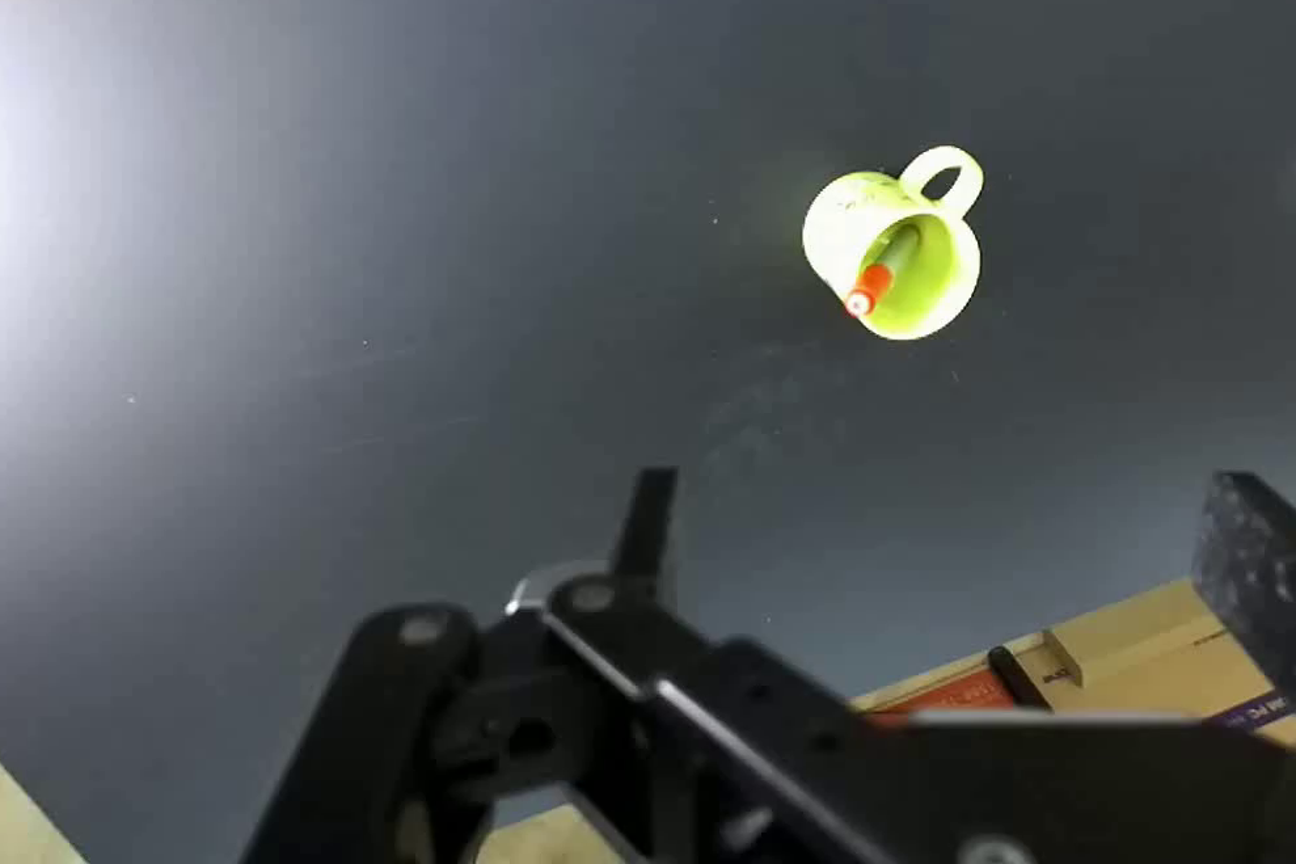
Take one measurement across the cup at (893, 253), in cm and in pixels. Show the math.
Actual span ~ 10.3 cm
Opposite edges: (818, 276), (971, 230)
Span in the image = sqrt((971 - 818)**2 + (276 - 230)**2) = 160 px
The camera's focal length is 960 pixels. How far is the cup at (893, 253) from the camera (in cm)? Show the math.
Depth = focal length * actual span / span in the image = 960 * 10.3 / 160 = 61.8 cm
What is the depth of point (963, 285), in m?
0.610
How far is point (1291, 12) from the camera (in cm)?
70.3
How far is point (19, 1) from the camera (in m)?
0.485
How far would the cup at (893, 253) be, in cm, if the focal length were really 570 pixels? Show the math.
Depth = focal length * actual span / span in the image = 570 * 10.3 / 160 = 36.7 cm
